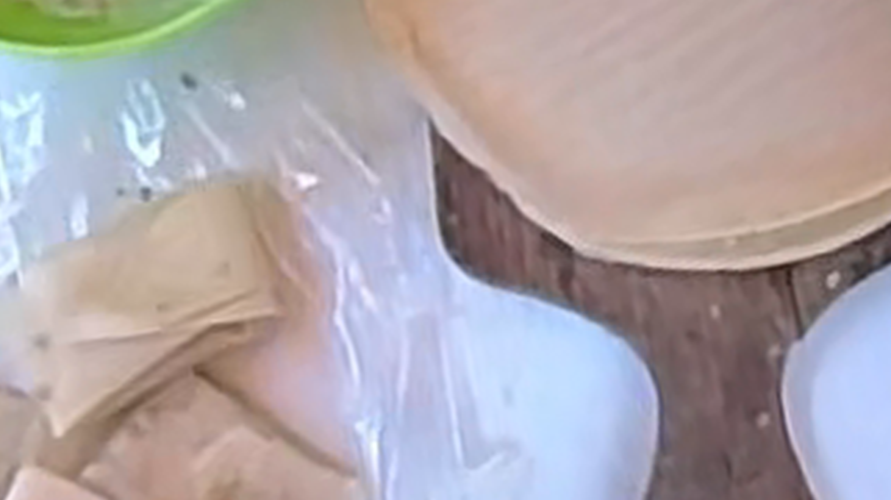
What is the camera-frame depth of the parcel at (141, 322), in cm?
58.0
